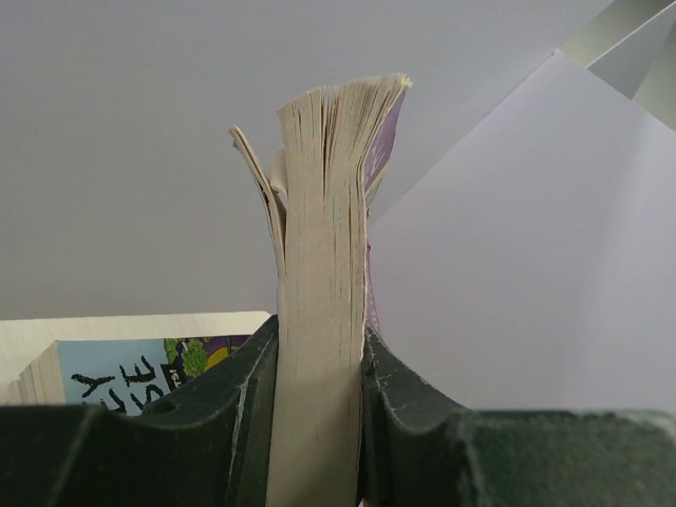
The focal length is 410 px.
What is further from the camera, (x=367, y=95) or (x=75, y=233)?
(x=75, y=233)

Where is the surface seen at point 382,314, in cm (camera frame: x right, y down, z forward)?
(8.0, 12.1, 87.1)

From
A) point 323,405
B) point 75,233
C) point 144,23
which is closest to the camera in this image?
point 323,405

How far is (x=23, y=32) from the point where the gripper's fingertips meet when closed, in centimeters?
25.6

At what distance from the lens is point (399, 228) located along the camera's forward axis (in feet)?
2.849

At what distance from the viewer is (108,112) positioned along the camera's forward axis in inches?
12.21

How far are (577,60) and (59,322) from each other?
98.1cm

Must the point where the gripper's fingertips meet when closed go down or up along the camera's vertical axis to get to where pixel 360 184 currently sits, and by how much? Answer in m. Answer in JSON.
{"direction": "up", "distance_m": 0.045}

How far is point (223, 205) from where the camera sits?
0.497 meters

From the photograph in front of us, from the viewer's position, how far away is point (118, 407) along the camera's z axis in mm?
155

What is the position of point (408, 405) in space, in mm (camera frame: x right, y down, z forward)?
(11, 26, 73)

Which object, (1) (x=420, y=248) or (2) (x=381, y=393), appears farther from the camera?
(1) (x=420, y=248)

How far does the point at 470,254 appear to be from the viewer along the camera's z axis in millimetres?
810

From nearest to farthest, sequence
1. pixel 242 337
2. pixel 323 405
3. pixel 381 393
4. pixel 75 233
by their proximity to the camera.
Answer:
pixel 381 393
pixel 323 405
pixel 242 337
pixel 75 233

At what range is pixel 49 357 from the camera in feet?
0.477

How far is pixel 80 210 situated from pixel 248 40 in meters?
0.211

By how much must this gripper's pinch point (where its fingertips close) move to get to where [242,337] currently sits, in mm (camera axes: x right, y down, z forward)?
(-53, 23, 96)

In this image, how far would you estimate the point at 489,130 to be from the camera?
813mm

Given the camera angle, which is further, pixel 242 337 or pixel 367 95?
pixel 242 337

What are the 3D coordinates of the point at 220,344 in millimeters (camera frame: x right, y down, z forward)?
(-68, 48, 223)

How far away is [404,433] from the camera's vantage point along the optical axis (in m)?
0.041

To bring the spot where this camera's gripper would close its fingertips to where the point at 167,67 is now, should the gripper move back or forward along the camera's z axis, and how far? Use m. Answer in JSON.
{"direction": "forward", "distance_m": 0.166}

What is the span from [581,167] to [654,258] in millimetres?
199

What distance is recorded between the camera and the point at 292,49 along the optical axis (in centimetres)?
38.0

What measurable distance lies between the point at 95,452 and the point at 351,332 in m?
0.077

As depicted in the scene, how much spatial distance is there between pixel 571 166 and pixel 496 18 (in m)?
0.321

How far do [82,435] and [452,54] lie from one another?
2.093ft
